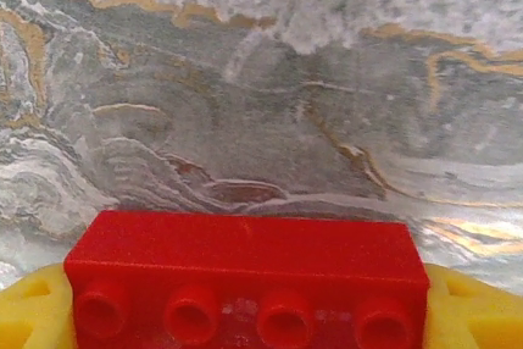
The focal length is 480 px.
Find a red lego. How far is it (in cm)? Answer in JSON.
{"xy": [204, 311], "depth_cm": 7.8}
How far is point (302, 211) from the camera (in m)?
0.104
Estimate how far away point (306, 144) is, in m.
0.099
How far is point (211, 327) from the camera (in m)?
0.079
